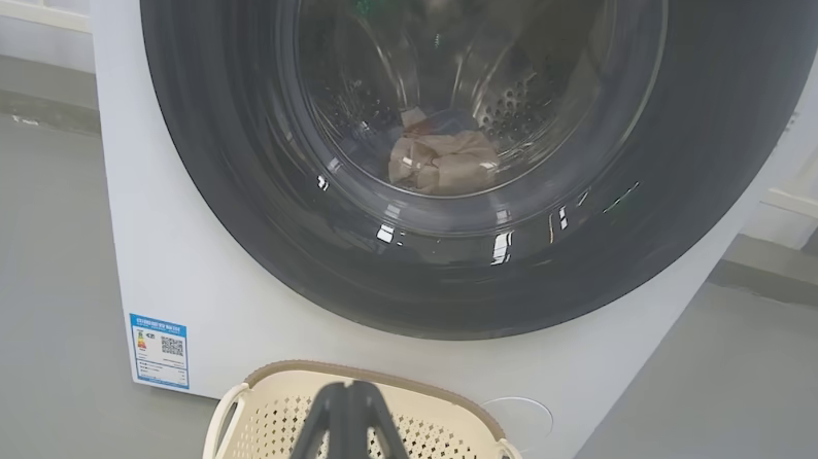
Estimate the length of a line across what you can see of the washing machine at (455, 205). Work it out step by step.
Real size: about 57.4 cm
Opposite edges: (110, 205), (751, 205)
Size in the image = 751 - 110 = 641 px
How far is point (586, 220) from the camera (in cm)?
42.1
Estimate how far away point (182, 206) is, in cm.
46.8
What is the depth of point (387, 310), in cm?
47.1
